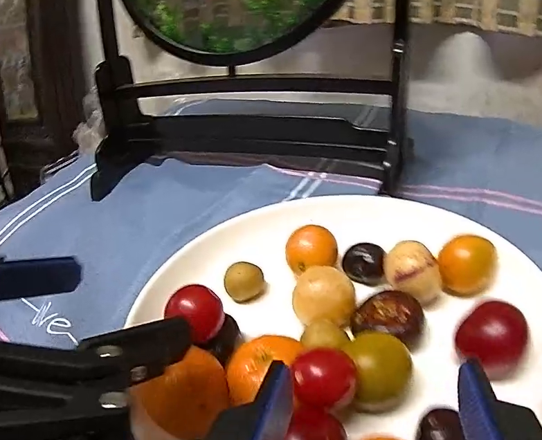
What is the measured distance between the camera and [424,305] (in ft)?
0.826

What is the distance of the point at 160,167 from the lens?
0.503m

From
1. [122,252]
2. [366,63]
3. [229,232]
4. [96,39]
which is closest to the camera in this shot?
[229,232]

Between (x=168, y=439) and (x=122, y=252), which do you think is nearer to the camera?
(x=168, y=439)

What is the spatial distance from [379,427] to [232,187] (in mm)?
292

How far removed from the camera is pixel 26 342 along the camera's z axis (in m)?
0.285

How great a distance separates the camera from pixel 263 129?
1.442ft

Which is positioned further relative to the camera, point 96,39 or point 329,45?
point 96,39

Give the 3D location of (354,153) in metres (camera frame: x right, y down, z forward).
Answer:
(0.079, -0.065, 0.403)

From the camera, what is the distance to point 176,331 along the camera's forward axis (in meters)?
0.154

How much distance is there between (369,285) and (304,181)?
0.177 metres

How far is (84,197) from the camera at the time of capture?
19.03 inches

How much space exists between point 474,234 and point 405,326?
101 millimetres

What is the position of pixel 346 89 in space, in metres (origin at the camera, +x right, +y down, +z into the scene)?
(0.065, -0.121, 0.376)

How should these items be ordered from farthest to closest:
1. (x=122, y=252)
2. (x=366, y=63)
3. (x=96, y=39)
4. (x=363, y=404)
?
1. (x=96, y=39)
2. (x=366, y=63)
3. (x=122, y=252)
4. (x=363, y=404)

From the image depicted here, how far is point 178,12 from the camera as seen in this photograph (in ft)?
1.349

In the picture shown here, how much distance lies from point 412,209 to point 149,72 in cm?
128.1

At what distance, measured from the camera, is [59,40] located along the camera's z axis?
1295mm

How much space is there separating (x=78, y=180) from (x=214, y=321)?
0.389 metres

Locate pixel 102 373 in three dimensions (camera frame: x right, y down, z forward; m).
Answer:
(-0.050, 0.041, 0.108)

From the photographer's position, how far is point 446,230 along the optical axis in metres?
0.283

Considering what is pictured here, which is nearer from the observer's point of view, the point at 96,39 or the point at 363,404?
the point at 363,404

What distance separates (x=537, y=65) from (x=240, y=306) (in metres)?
0.891
